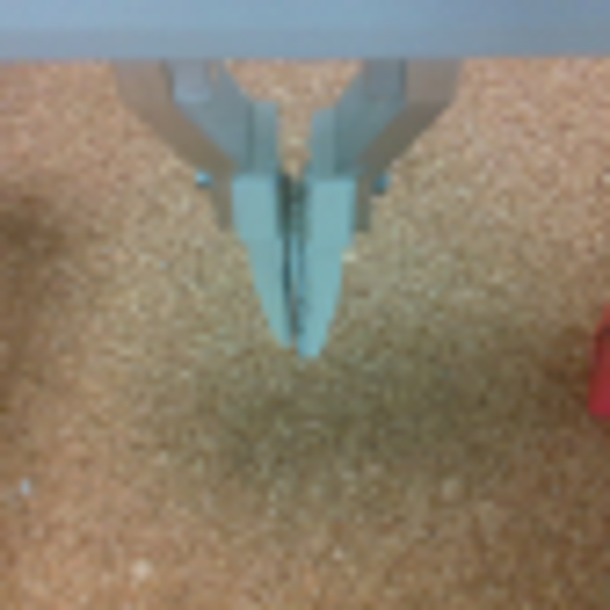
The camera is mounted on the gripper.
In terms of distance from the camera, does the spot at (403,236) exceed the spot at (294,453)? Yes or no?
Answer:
yes
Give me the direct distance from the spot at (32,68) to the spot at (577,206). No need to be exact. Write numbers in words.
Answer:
twenty-five centimetres
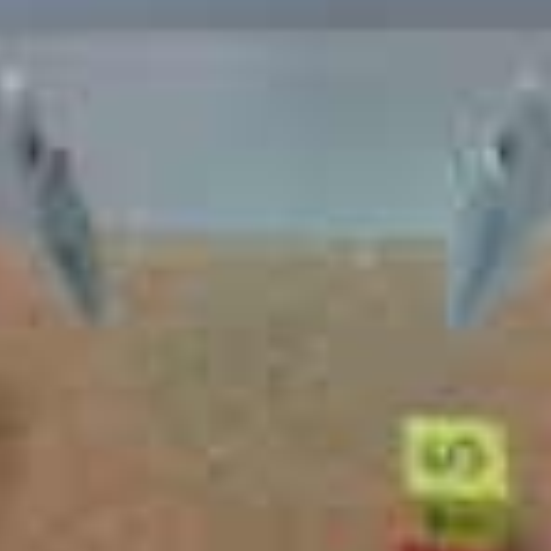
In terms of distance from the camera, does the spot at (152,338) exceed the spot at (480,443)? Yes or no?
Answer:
yes
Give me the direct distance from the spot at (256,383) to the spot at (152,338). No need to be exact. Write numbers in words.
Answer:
seven centimetres
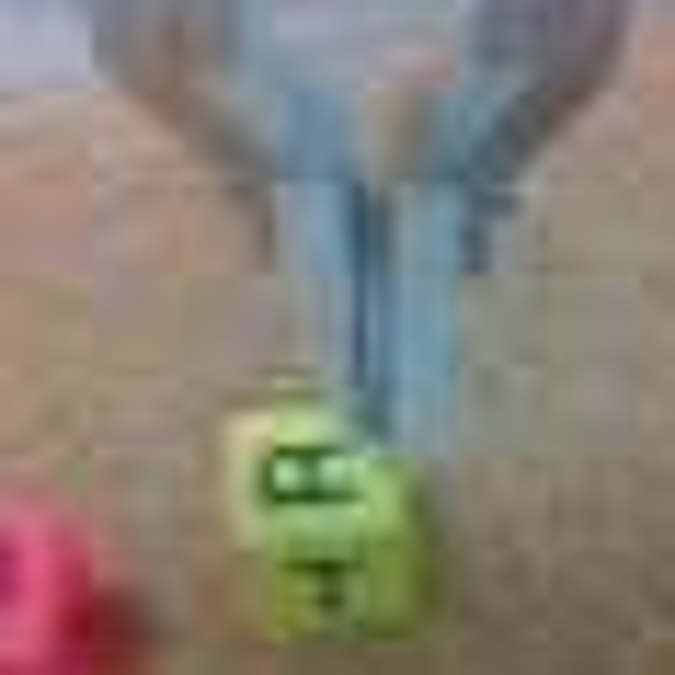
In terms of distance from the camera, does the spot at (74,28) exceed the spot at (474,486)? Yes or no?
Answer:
yes
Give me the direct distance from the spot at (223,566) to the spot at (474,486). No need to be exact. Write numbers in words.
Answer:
six centimetres
